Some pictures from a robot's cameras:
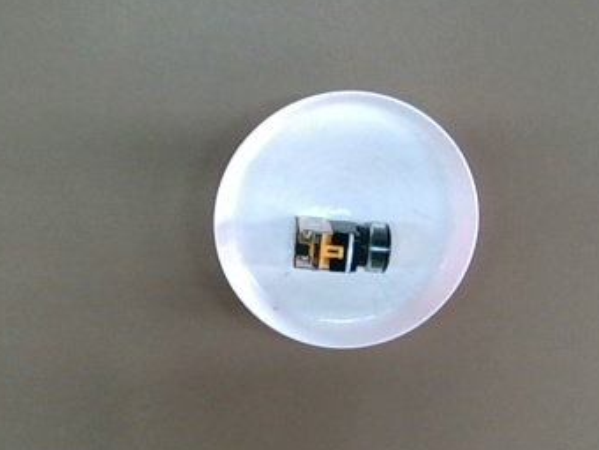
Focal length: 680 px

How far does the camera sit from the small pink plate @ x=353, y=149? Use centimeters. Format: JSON {"answer_cm": 47.8}
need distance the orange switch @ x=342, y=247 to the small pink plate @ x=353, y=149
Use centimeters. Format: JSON {"answer_cm": 7.0}
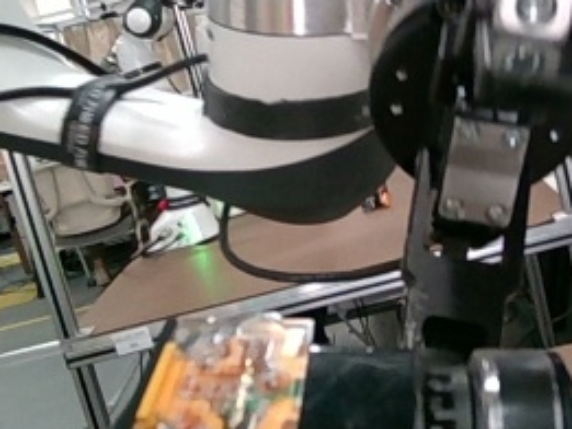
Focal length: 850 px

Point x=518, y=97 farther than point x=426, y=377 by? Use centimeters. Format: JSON {"answer_cm": 14.0}
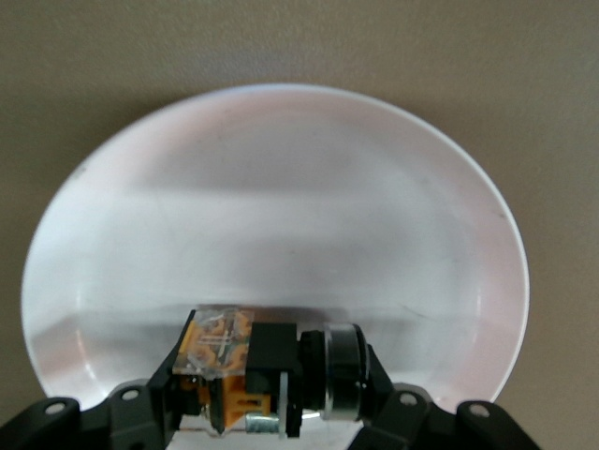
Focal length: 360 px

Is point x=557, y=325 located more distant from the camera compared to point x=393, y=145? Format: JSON {"answer": true}
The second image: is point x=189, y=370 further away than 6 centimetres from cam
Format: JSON {"answer": true}
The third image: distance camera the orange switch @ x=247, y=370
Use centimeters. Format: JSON {"answer_cm": 11.3}
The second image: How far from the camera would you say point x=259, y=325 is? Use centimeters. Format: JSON {"answer_cm": 14.4}
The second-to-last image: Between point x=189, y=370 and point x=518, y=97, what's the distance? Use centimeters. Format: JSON {"answer_cm": 17.7}
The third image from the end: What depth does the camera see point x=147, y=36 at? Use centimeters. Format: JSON {"answer_cm": 45.9}
